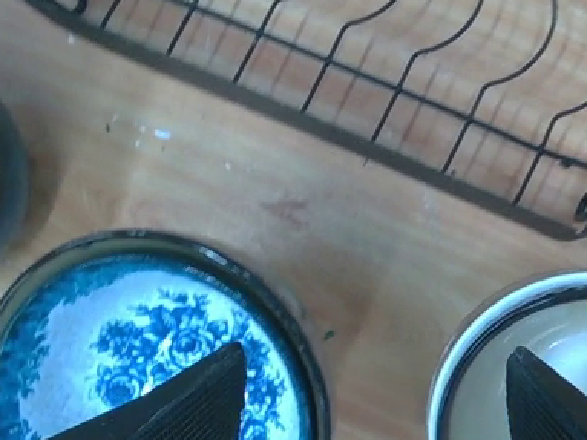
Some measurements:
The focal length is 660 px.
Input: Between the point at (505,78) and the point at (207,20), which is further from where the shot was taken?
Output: the point at (207,20)
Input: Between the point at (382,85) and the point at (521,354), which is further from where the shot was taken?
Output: the point at (382,85)
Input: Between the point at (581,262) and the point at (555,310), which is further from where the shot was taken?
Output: the point at (581,262)
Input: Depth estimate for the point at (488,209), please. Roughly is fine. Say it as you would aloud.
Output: thirty-one centimetres
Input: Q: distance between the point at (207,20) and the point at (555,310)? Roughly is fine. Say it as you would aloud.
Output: twenty-four centimetres
